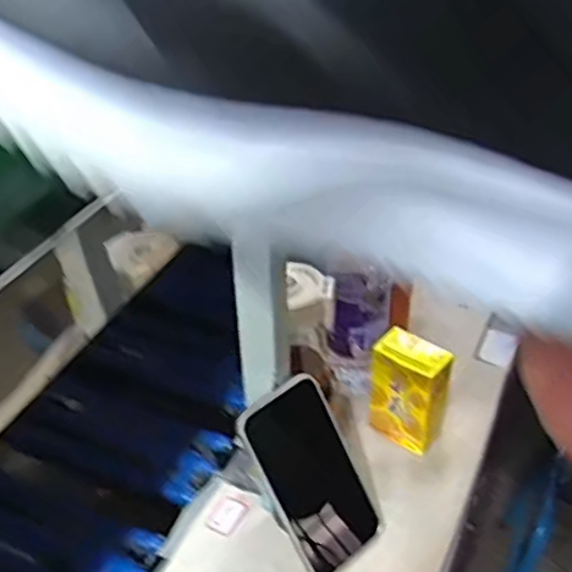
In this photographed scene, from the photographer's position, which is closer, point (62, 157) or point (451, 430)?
point (62, 157)

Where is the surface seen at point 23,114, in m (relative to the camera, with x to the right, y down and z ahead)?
(-0.069, -0.045, 0.191)

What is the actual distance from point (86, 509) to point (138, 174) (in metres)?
0.66

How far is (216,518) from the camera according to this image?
62.8 centimetres

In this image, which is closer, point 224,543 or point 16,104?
point 16,104

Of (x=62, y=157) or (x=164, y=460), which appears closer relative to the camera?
(x=62, y=157)

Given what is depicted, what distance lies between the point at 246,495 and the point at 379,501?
12.3 cm

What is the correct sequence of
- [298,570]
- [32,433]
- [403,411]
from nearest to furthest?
[298,570], [403,411], [32,433]

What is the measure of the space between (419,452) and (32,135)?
22.06 inches

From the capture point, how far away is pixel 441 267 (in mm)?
225

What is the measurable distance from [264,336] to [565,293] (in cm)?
36.3

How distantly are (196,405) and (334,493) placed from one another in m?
0.24

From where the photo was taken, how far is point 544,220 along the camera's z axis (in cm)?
21.7

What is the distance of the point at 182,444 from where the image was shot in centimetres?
78.5

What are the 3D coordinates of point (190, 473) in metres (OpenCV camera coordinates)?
(-0.104, 0.204, 0.760)

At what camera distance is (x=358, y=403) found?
731mm

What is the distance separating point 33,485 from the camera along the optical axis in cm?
76.4

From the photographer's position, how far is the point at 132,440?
782mm

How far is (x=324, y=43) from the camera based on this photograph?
196 millimetres

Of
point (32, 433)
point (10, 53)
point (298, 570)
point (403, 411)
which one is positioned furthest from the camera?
point (32, 433)

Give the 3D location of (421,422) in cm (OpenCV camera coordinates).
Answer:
(12.7, 12.8, 65.5)

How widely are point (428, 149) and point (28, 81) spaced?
0.11 metres

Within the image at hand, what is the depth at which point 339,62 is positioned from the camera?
0.657ft
